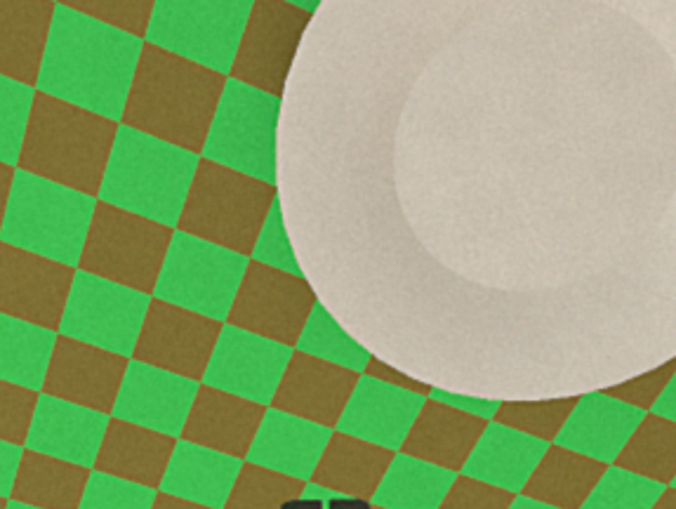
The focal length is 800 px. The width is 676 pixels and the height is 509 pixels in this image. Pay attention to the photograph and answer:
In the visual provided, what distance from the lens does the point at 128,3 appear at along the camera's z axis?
234mm

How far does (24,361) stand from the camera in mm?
275

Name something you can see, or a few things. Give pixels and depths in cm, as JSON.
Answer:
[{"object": "plate", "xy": [554, 123], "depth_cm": 24.2}]

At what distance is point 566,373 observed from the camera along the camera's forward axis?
261 millimetres

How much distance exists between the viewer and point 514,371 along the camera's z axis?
0.261m

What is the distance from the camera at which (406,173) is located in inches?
9.74

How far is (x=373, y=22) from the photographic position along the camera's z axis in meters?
0.224

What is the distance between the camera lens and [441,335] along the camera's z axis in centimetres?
25.8
